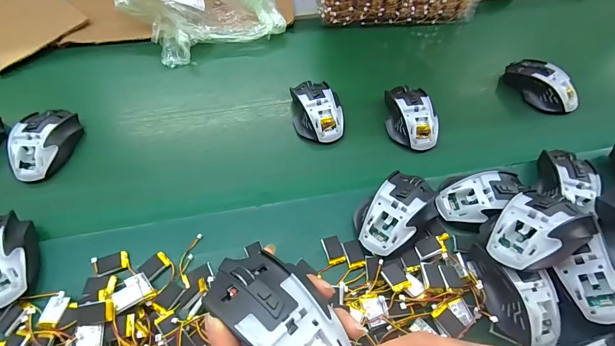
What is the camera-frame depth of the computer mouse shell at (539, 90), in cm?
52.8
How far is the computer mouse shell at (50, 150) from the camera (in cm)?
45.5
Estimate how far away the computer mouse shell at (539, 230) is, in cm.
34.2
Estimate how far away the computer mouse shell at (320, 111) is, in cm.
49.2
